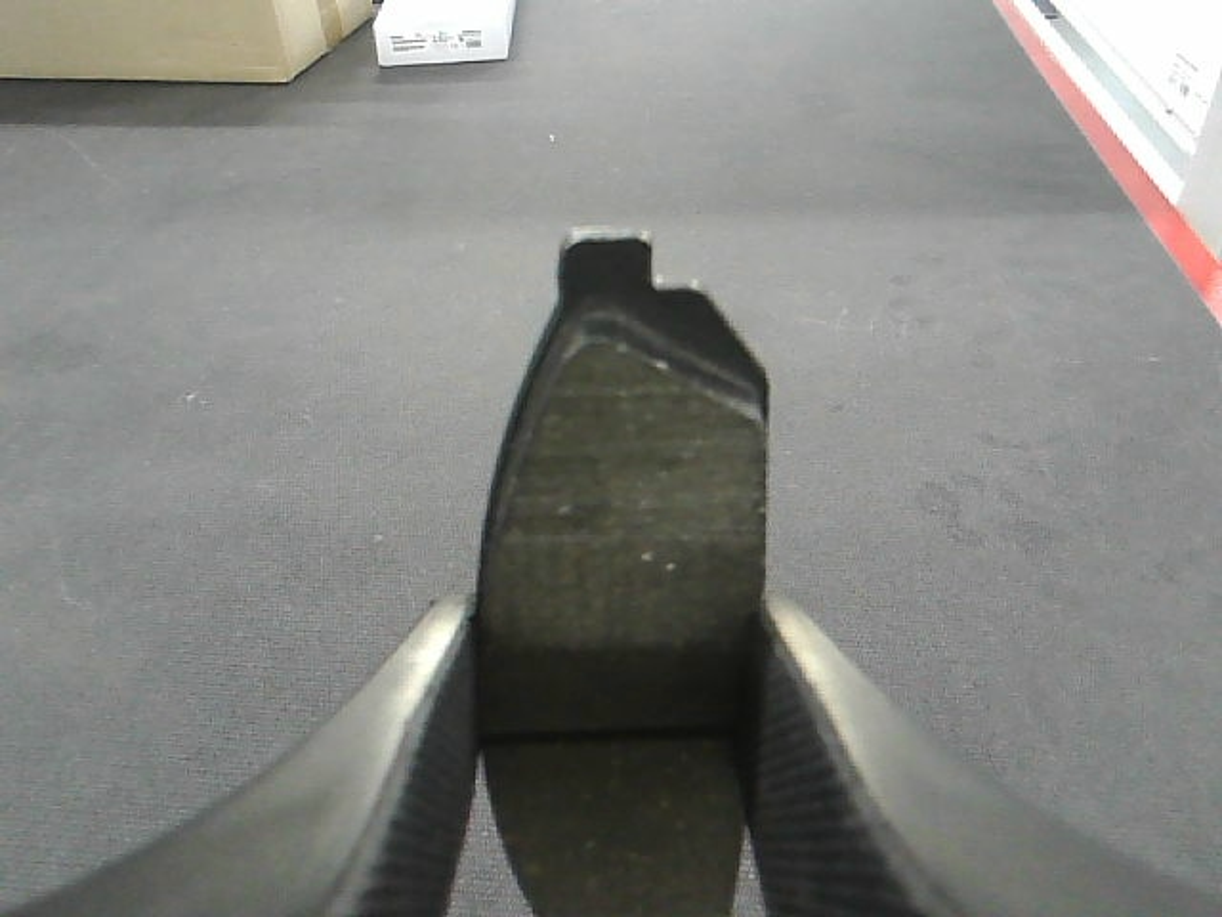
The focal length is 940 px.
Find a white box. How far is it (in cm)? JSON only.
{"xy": [413, 29], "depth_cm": 97.5}
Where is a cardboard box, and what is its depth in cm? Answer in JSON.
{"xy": [58, 39], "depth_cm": 97.4}
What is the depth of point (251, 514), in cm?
46.9
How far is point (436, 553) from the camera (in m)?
0.442
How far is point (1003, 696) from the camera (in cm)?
36.8
